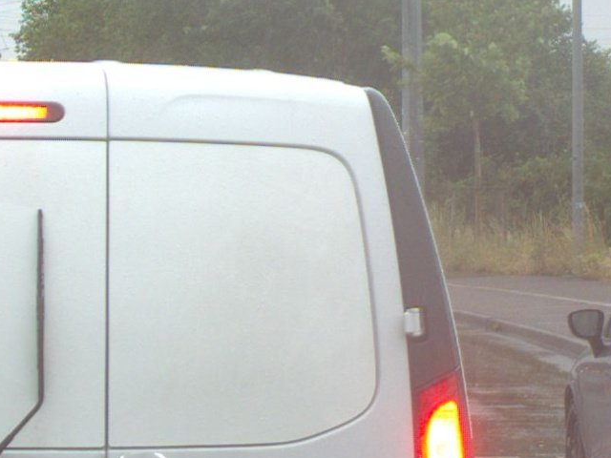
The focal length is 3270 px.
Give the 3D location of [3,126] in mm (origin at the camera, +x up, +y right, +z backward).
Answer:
(181, -538, -5817)

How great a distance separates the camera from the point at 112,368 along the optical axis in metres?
5.75

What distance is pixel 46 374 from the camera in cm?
575

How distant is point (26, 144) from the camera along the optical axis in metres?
6.27

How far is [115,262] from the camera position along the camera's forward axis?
5788 mm

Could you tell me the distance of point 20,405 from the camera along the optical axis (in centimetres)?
576

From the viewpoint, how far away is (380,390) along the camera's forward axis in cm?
582

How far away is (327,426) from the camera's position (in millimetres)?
5819

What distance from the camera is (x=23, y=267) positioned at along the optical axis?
18.9 ft

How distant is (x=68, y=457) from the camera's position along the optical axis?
5743 mm
